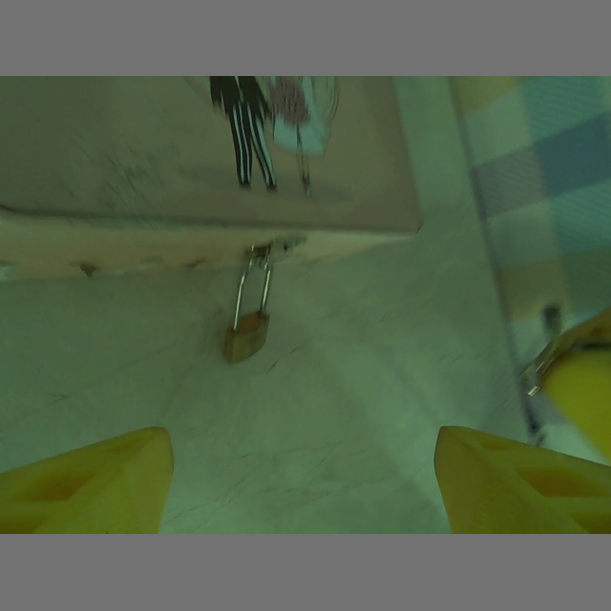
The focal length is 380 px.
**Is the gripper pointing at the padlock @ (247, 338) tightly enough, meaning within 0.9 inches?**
no

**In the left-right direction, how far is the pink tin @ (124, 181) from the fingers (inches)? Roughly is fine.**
It comes to 2 inches left.

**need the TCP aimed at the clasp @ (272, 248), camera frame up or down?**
Up.

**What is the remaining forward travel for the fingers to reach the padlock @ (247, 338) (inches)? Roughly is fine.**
Close to 5 inches.

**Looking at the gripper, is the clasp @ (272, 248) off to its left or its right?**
Left, no doubt.

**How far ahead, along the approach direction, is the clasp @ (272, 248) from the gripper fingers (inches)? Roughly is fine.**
5 inches forward.

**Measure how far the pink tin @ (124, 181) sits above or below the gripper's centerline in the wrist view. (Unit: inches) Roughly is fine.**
2 inches up in the wrist view.

